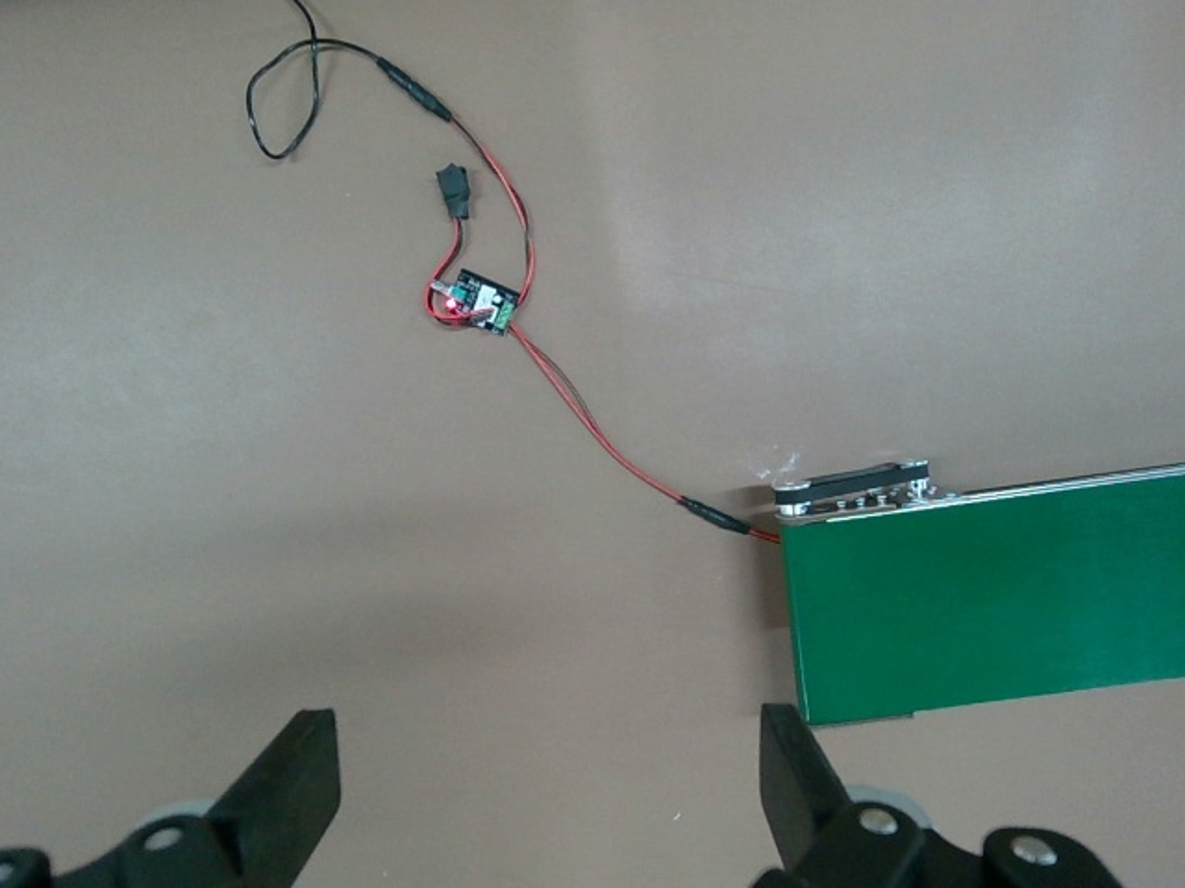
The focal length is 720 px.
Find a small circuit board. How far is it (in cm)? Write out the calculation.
Location: (478, 296)
Endpoints: (453, 290), (511, 314)
Span in the image = √((511 - 453)² + (314 - 290)²) = 63 px
Actual span ≈ 4.8 cm
Distance = focal length × actual span / span in the image = 720 × 4.8 / 63 = 54.9 cm
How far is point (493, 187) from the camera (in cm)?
54.4
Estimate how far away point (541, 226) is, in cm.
54.8
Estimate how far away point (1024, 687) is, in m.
0.508
